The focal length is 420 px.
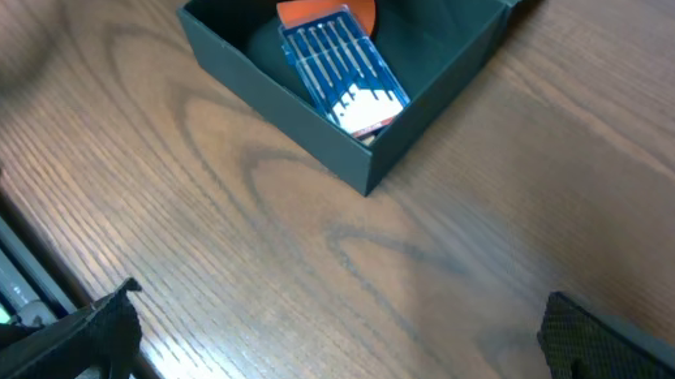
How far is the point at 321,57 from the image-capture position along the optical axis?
370 mm

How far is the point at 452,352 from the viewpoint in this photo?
304 millimetres

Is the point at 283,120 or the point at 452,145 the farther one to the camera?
the point at 452,145

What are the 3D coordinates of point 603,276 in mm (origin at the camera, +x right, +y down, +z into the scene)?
(205, 67, 327)

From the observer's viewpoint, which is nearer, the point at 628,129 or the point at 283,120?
the point at 283,120

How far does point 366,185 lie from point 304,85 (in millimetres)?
124

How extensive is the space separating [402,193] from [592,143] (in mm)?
180

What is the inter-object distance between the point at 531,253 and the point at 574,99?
16.3cm

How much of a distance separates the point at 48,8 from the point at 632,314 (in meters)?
0.598

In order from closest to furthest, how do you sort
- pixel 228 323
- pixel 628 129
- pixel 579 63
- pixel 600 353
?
pixel 600 353
pixel 228 323
pixel 628 129
pixel 579 63

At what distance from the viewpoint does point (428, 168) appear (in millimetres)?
361

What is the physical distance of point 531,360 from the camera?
0.992 ft

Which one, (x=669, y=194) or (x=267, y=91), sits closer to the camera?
(x=267, y=91)

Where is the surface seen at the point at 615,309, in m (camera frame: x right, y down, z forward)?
(0.208, 0.089, 0.317)

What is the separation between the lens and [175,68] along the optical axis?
0.397m

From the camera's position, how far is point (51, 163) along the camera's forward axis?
14.02 inches

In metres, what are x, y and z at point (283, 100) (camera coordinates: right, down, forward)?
(-0.040, -0.065, 0.308)

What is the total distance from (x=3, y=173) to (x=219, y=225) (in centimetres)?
19.3

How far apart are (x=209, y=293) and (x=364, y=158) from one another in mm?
153

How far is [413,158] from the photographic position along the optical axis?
36.4 cm

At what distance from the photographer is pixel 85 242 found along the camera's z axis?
0.330 metres

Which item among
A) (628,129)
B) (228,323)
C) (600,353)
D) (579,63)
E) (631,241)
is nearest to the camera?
(600,353)

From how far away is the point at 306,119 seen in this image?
305mm
